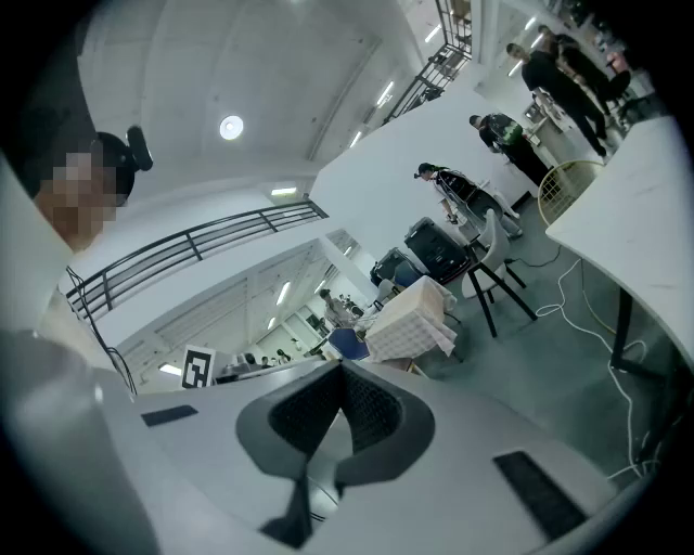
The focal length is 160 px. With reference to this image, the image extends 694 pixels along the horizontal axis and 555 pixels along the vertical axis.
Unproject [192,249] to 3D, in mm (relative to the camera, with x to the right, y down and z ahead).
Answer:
(-2345, -507, 1997)

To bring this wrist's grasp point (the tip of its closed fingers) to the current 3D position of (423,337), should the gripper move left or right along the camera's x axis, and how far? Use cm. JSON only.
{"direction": "right", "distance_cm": 59.8}

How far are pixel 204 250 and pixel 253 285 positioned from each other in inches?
45.27

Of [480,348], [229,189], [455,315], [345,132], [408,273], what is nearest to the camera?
[480,348]

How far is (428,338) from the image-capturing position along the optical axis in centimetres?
109.3

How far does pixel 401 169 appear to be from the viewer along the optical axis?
2.63 meters

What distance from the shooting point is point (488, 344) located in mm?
990

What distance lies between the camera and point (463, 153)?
193.0 cm

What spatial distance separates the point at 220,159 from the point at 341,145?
506.7 cm

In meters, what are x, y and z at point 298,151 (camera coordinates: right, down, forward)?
(-1.569, -4.649, 4.792)

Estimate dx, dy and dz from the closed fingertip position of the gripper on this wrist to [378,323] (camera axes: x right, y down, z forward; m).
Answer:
(0.338, 0.329, 1.364)

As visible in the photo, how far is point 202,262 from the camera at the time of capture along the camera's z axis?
1844 millimetres

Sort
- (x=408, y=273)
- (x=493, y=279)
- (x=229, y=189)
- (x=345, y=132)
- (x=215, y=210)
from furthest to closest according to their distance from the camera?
(x=345, y=132)
(x=229, y=189)
(x=215, y=210)
(x=408, y=273)
(x=493, y=279)

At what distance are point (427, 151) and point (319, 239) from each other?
266.6cm

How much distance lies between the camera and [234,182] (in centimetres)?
316.1

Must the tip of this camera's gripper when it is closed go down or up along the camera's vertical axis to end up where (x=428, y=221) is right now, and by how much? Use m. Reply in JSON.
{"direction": "up", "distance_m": 1.004}

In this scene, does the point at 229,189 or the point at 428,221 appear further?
the point at 229,189

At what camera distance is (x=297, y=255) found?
3.88 meters

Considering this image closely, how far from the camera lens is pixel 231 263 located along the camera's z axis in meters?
2.08

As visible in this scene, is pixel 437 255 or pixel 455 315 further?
pixel 437 255

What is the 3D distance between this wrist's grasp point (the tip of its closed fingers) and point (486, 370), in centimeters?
136.5

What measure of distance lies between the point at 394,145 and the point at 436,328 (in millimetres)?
3225

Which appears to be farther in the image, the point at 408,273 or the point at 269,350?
the point at 269,350

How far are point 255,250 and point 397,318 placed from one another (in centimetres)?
230.3

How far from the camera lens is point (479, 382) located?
81.4 centimetres

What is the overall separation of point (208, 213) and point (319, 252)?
261.2cm

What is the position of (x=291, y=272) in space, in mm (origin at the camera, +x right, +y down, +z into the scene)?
(-1414, -263, 4342)
